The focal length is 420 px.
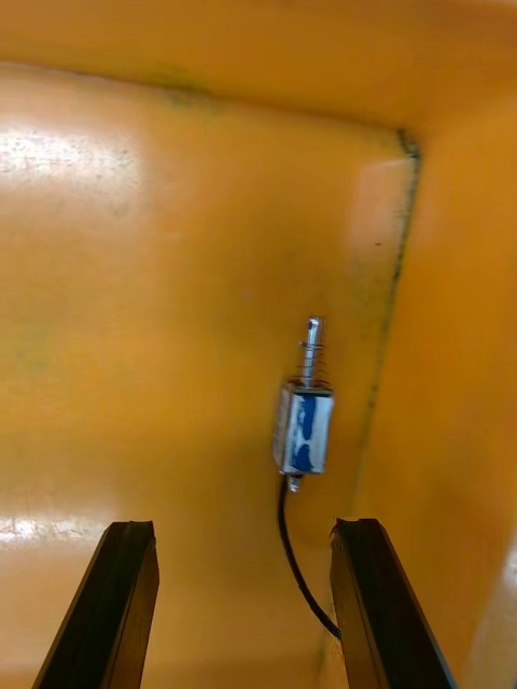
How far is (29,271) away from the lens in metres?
0.130

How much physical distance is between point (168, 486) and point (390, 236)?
119 millimetres

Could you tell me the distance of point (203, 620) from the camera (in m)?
0.169

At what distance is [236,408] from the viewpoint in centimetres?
15.1

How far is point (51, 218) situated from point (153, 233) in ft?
0.101

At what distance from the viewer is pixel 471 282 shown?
116 mm

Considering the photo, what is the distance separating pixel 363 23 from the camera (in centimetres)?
8.4

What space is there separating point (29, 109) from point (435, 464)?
15.9 cm

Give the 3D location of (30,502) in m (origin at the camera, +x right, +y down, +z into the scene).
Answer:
(-0.076, 0.059, 0.147)

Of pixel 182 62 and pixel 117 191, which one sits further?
pixel 117 191

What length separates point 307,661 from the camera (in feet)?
0.600

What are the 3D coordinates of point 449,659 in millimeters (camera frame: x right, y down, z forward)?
(56, 90, 115)

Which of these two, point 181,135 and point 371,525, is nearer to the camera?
point 371,525

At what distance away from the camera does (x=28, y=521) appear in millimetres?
148

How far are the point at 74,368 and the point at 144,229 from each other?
0.051 metres

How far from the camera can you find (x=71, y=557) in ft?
0.505

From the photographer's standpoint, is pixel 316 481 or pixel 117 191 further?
pixel 316 481
